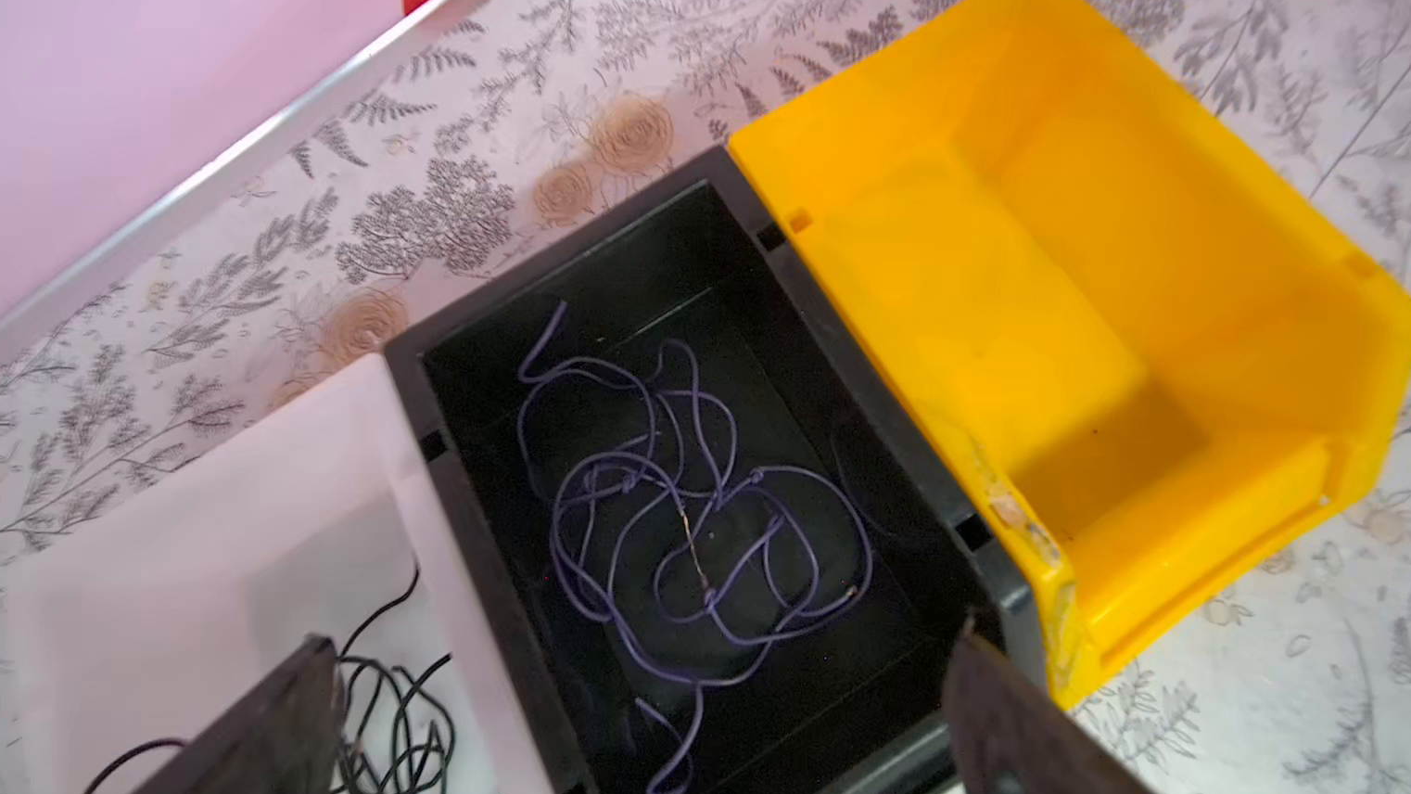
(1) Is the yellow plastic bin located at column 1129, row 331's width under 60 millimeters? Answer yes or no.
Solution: No.
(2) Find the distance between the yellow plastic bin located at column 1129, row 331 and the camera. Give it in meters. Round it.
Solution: About 0.22 meters.
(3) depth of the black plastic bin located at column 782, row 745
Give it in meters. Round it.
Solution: It's about 0.20 meters away.
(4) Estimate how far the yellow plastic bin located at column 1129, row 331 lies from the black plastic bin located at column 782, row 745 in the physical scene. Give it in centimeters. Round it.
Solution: About 18 centimeters, straight-line.
